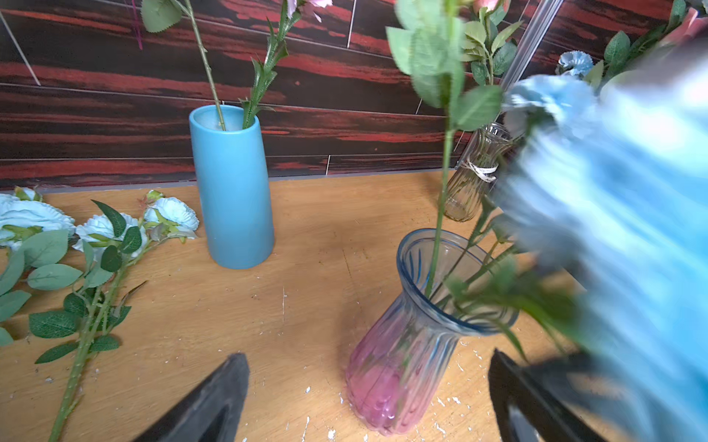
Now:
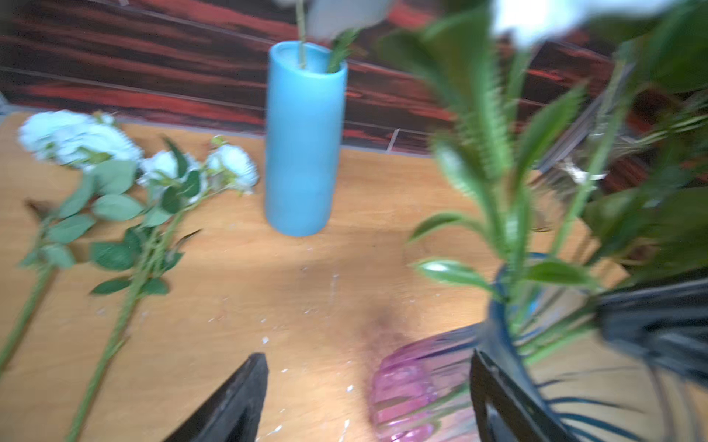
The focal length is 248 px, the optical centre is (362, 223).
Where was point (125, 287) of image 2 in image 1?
[72, 350]
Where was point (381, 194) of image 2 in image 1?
[321, 215]
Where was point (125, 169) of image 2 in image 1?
[57, 239]
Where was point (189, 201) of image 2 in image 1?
[131, 256]
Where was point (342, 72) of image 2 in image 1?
[255, 125]
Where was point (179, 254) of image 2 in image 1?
[127, 308]
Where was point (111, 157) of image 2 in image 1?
[40, 230]
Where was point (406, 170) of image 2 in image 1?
[342, 189]
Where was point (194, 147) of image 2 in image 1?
[129, 205]
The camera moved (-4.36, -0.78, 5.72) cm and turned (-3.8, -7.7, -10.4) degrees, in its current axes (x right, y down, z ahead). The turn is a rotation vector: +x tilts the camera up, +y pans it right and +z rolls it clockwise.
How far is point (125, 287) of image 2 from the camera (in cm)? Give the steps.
Match in image 1: (72, 350)
Lens distortion: small, but non-square pixels can throw off triangulation
Depth by eye ~ 25.5 cm
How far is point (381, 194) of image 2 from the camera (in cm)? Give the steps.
Match in image 1: (321, 215)
Lens distortion: small
Corrected for the turn = (321, 215) rotated by (3.8, 7.7, 10.4) degrees = (358, 195)
Disparity in x = 358 - 381 = -23 px
Pixels from centre = 358 - 362 = -4 px
Depth = (focal length * move right - pixels from centre * move ahead) / disparity = (248 * (-4.36) - (-4) * 5.72) / (-23) = (-1081.28 - (-22.88)) / (-23) = -1058.4 / (-23) = 46.0 cm
